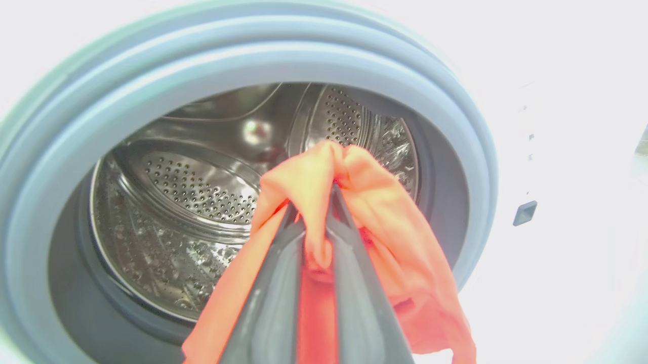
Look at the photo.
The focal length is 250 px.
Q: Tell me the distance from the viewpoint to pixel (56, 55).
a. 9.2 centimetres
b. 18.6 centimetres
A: a.
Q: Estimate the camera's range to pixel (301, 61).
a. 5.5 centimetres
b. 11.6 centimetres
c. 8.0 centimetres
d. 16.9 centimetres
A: b.
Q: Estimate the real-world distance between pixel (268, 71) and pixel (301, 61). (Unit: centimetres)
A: 1.6 centimetres
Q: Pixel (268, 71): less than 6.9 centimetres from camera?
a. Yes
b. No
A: b.
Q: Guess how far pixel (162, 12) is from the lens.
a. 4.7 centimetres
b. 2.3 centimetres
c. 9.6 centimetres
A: c.
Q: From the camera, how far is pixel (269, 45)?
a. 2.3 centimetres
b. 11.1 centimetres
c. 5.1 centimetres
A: b.
